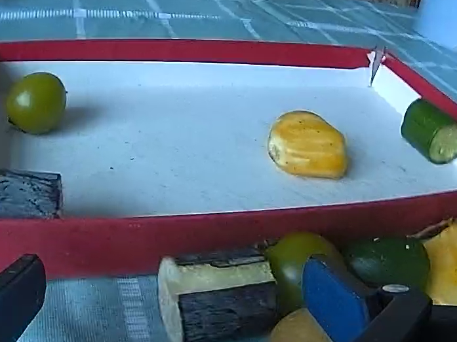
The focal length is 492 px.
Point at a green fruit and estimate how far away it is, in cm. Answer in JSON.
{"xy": [35, 103], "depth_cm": 26.3}
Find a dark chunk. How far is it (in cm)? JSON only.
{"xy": [22, 195], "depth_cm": 17.6}
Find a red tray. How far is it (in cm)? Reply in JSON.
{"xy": [114, 242], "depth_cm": 17.7}
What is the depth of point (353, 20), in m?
0.629
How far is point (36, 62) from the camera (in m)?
0.328
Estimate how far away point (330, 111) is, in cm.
34.8
